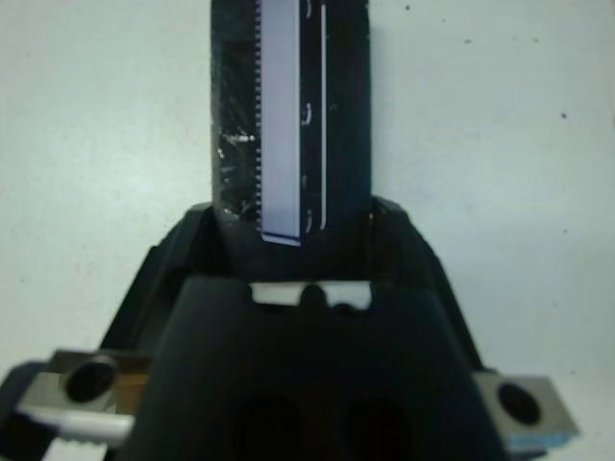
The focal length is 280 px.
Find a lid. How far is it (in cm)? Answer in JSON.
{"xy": [288, 116], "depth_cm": 9.7}
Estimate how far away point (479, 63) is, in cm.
12.8
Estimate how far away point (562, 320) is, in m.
0.13
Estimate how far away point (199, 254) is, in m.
0.09
